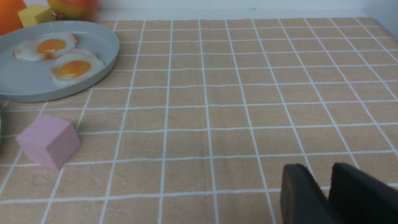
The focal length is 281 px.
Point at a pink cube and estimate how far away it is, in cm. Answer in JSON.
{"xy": [48, 140], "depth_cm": 25.2}
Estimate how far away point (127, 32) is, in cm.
46.6
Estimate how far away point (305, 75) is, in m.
0.387
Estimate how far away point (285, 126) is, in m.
0.317
